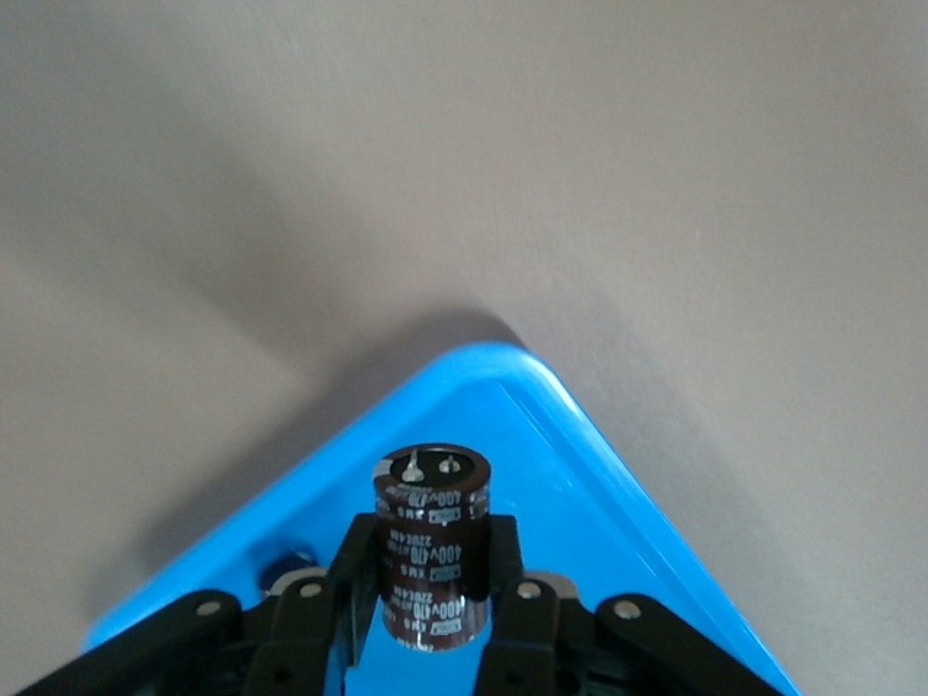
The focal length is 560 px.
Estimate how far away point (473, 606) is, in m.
0.14
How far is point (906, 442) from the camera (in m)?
0.30
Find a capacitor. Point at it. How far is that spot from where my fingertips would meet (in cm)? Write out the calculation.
Where the fingertips would meet: at (433, 566), depth ≈ 16.4 cm
Capacitor: at (431, 543), depth ≈ 13.6 cm
Forward = object depth − fingertip depth = 13.6 − 16.4 = -2.8 cm
Right of the fingertips ≈ 0.1 cm
Down from the fingertips ≈ -1.6 cm
Distance = √(forward² + right² + down²) = √((-2.8)² + 0.1² + (-1.6)²) = 3.2 cm
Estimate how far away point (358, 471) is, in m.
0.27
